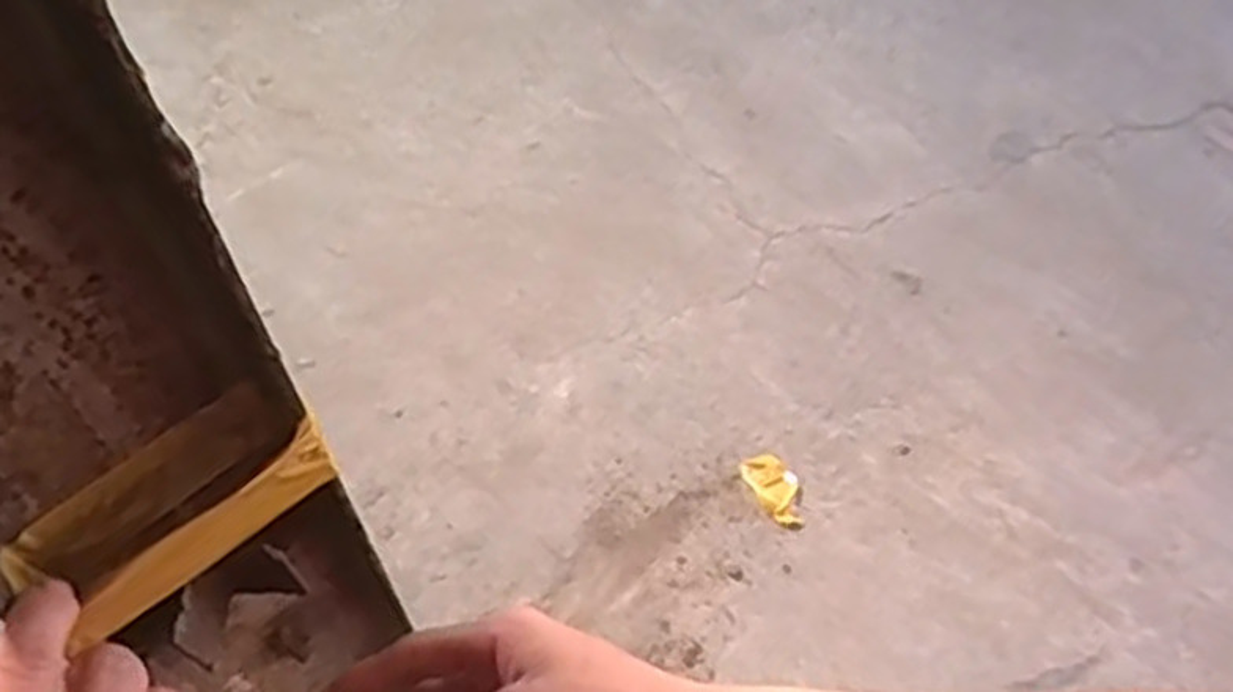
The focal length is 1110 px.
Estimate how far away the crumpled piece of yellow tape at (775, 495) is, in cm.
157.3
